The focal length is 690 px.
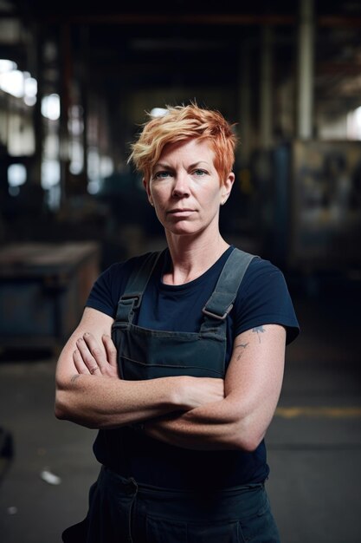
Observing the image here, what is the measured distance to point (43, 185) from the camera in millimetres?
15203

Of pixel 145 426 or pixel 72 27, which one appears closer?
pixel 145 426

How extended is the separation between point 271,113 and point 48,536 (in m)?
15.8

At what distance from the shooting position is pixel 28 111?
24.0 m

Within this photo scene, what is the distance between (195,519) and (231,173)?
3.17 feet

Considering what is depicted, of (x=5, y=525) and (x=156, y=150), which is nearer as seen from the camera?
(x=156, y=150)

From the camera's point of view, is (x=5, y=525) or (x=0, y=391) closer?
(x=5, y=525)

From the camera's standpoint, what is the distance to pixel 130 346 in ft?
6.36

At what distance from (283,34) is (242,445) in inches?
770

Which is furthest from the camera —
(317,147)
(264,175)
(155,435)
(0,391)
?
(264,175)

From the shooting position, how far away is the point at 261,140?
17750mm

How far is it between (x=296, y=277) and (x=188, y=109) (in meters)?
9.50

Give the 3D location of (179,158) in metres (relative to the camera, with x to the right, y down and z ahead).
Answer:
(0.00, -0.31, 1.87)

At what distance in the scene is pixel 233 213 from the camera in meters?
19.0

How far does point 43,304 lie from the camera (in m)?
6.88

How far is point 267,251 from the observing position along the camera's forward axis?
12375mm

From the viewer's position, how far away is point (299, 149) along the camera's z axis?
1039 centimetres

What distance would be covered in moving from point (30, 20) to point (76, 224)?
4.84 metres

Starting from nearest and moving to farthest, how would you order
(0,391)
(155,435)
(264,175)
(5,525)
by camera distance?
1. (155,435)
2. (5,525)
3. (0,391)
4. (264,175)

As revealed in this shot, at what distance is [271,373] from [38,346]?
17.7 feet

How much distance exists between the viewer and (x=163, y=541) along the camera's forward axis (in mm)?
1853

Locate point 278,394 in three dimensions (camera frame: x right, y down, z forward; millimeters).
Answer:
(258, 323, 1819)

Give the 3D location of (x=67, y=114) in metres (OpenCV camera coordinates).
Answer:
(-2.32, -3.22, 14.21)
